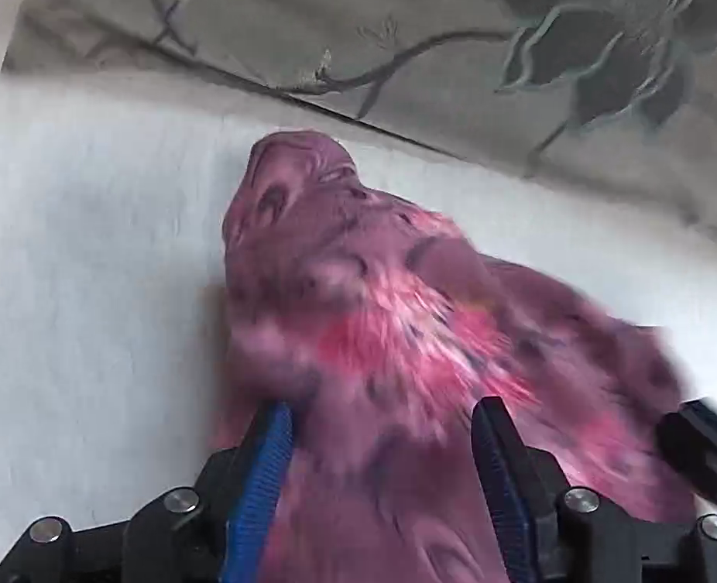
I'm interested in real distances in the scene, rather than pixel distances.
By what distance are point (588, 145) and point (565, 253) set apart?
75mm

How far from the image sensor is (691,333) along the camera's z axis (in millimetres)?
269

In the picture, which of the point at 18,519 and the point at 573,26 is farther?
the point at 573,26

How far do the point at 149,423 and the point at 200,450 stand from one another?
2.0 centimetres

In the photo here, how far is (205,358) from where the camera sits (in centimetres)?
16.7

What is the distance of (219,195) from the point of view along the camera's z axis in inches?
7.89

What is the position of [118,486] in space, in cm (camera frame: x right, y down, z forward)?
(-8.3, 6.6, 13.7)

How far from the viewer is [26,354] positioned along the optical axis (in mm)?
148

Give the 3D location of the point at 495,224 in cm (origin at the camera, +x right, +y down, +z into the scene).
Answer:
(7.8, -3.8, 26.1)

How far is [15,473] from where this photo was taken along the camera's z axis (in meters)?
0.127

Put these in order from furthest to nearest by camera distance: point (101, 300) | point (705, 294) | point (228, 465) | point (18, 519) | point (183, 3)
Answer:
point (705, 294), point (183, 3), point (101, 300), point (18, 519), point (228, 465)

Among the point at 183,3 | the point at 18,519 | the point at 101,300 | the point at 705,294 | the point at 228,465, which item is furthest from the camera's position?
the point at 705,294

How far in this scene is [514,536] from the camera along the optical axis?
0.076 metres

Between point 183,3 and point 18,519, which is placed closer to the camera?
point 18,519

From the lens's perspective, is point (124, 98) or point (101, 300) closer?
point (101, 300)

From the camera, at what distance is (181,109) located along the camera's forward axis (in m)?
0.228

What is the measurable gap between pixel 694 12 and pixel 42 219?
1.264 feet

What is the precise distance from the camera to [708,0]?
0.659 ft

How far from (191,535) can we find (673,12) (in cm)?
34.4

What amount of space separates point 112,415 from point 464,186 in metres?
0.218

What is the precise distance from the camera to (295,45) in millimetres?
226

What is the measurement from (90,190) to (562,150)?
26.7 centimetres

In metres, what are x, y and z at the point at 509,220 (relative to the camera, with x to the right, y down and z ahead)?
(0.087, -0.042, 0.265)
